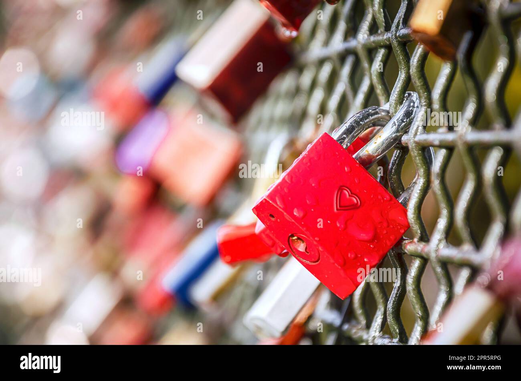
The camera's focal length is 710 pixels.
Of the white padlock near 281,300 and the padlock keyhole cover near 303,248, the lower depth value goes to the padlock keyhole cover.
In the comparison between the orange padlock near 195,157 and the love lock near 340,201, the closer to the camera is the love lock.
The purple padlock near 142,142 is at a depth of 33.7 centimetres.
Judging from the image, the padlock keyhole cover near 303,248 is about 1.1 centimetres long.
The orange padlock near 195,157 is approximately 3.5 centimetres in width.
Measured across, the love lock near 340,201 comes to 3.7 centimetres.
